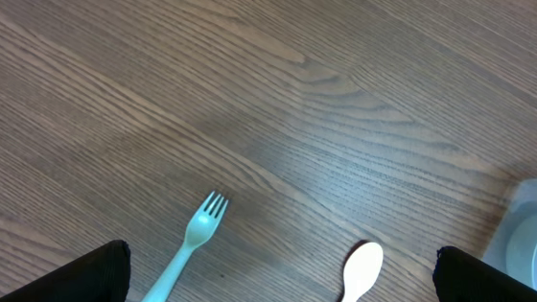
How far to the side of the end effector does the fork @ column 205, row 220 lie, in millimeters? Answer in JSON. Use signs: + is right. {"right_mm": -75}
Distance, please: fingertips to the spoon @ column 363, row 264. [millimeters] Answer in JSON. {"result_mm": 238}
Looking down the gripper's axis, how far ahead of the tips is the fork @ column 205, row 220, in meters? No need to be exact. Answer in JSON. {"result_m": 0.16}
